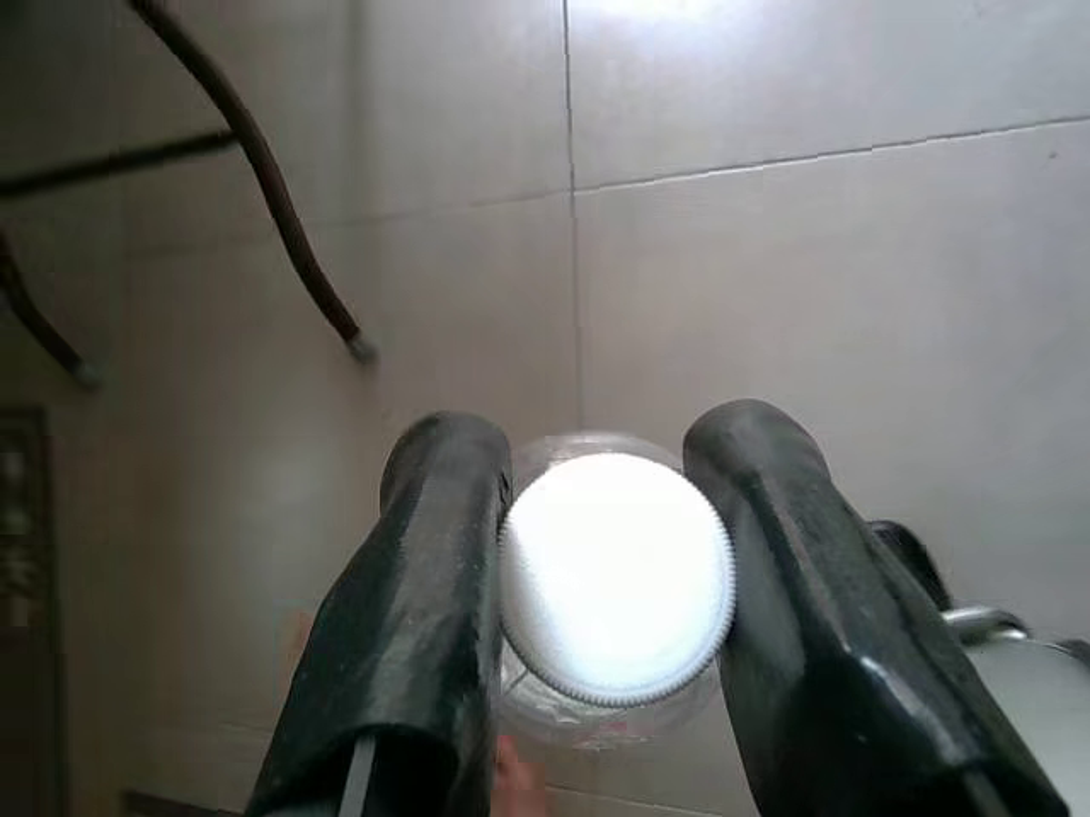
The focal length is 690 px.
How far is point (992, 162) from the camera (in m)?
0.561
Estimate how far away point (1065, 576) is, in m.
0.547
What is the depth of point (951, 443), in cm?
57.1
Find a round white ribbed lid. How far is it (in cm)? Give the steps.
Position in the image: (615, 548)
Endpoints: (616, 453), (616, 705)
Apparent size = 705 - 453 = 252 px
Physical size ≈ 2.8 cm
Depth = focal length · physical size / apparent size = 690 · 2.8 / 252 = 7.7 cm
